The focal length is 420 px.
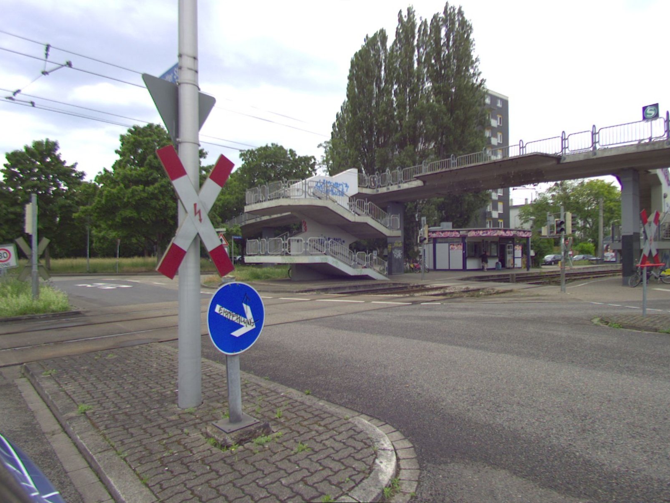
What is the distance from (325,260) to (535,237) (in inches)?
971

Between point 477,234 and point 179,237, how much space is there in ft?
87.1

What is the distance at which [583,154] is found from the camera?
18261 mm

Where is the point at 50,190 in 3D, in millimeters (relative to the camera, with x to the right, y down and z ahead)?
(-25887, -5373, 38822)

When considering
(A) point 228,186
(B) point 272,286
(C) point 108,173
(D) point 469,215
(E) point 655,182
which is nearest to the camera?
(B) point 272,286

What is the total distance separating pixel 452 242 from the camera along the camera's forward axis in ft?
105

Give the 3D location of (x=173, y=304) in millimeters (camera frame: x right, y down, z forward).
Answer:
(-4442, 1432, 11666)

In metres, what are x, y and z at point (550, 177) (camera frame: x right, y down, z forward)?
(11.47, -3.83, 21.81)

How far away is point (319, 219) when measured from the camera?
24925 millimetres

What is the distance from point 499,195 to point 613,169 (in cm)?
5321

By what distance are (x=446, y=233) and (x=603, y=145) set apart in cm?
1503

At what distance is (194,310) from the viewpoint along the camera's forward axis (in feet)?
34.6

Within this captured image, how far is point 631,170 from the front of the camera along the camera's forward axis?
18131 mm

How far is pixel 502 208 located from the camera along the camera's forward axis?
70.6 metres

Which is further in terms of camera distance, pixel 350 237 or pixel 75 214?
pixel 75 214

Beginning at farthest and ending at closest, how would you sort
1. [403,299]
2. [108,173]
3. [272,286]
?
[108,173]
[272,286]
[403,299]

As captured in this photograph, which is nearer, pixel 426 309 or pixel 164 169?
pixel 426 309

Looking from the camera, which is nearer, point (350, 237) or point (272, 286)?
point (272, 286)

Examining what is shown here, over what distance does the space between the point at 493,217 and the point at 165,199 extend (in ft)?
162

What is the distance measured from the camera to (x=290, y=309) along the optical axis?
1080 centimetres

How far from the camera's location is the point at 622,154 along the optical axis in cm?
1797

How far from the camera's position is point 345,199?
85.9 ft

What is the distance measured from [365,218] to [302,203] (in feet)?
11.9
